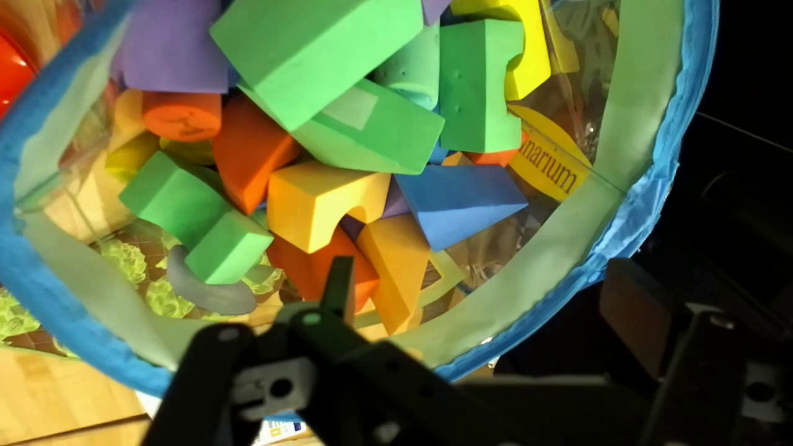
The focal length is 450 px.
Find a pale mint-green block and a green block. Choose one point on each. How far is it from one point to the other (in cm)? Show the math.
Pale mint-green block: at (373, 134), depth ≈ 24.4 cm
Green block: at (480, 44), depth ≈ 26.8 cm
Difference in the image plane ≈ 8.5 cm
Depth difference = 26.8 − 24.4 = 2.4 cm
Straight-line distance = √(difference in the image plane² + depth difference²) = √(8.5² + 2.4²) = 8.8 cm
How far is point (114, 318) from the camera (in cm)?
19.0
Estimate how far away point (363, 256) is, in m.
0.344
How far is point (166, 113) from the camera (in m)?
0.226
